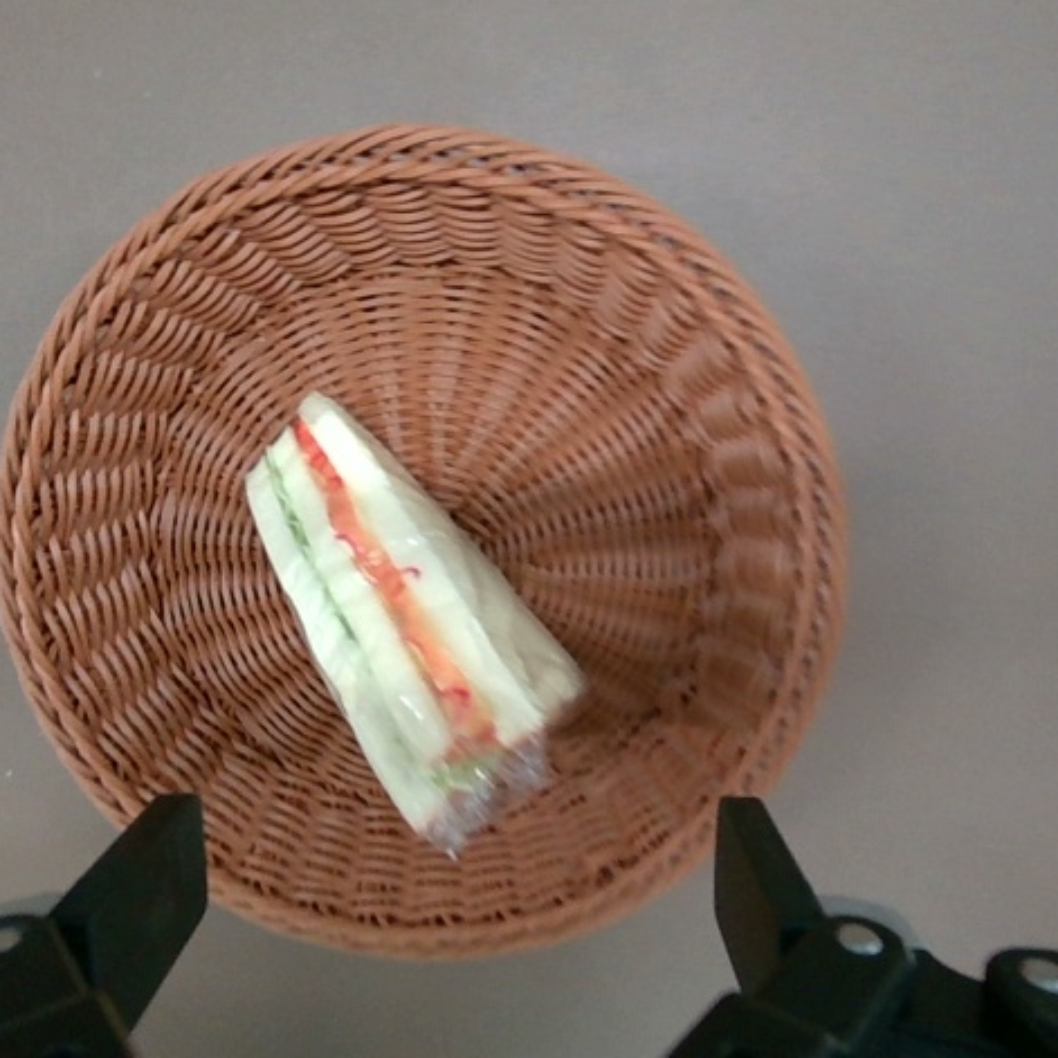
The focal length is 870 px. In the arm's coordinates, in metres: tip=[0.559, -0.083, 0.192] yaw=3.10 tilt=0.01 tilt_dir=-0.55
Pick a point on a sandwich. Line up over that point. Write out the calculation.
Sandwich: pixel (405, 621)
Where the gripper would land: (488, 677)
Offset right in the picture ≈ -0.024 m
Offset up in the picture ≈ 0.011 m
Picture right, in the arm's axes = (cos(yaw), sin(yaw)) = (cos(3.10), sin(3.10)) = (-0.999, 0.042)
Picture up, in the arm's axes = (-sin(yaw), cos(yaw)) = (-0.042, -0.999)
Move = offset right · picture right + offset up · picture up = -0.024 · (-0.999, 0.042) + 0.011 · (-0.042, -0.999) = (0.024, -0.012) m
Goal = tip + move = (0.559, -0.083) + (0.024, -0.012) = (0.583, -0.095) m
Length of the move = √(0.024² + (-0.012)²) = 0.027 m
Already lined up (within 0.02 m)? 0.027 ≥ 0.02, so no
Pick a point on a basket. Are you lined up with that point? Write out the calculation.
Basket: pixel (144, 409)
Where the gripper would land: (488, 677)
Offset right in the picture ≈ -0.131 m
Offset up in the picture ≈ 0.072 m
Picture right, in the arm's axes = (cos(yaw), sin(yaw)) = (cos(3.10), sin(3.10)) = (-0.999, 0.042)
Picture up, in the arm's axes = (-sin(yaw), cos(yaw)) = (-0.042, -0.999)
Move = offset right · picture right + offset up · picture up = -0.131 · (-0.999, 0.042) + 0.072 · (-0.042, -0.999) = (0.128, -0.077) m
Goal = tip + move = (0.559, -0.083) + (0.128, -0.077) = (0.687, -0.160) m
Length of the move = √(0.128² + (-0.077)²) = 0.149 m
Lined up (within 0.02 m)? 0.149 ≥ 0.02, so no
